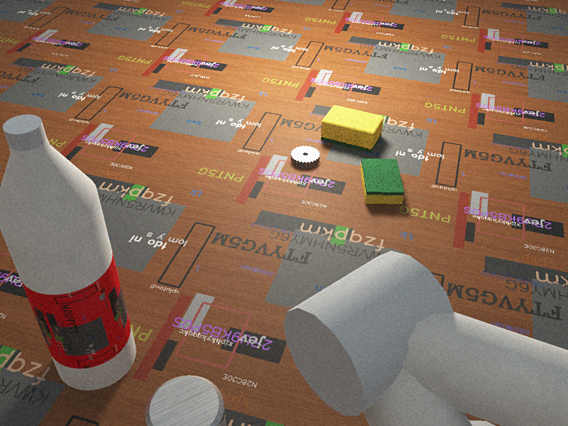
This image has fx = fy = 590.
Tell me how far into the scene the gear at (304, 157) sits, measured from the camera. -> 96.8 cm
Has the bottle at (64, 258) got more than 98 cm of space between it and the camera? -> no
Which of the sponge at (381, 181) and point (263, 372) is at the front, depth-wise? -> point (263, 372)
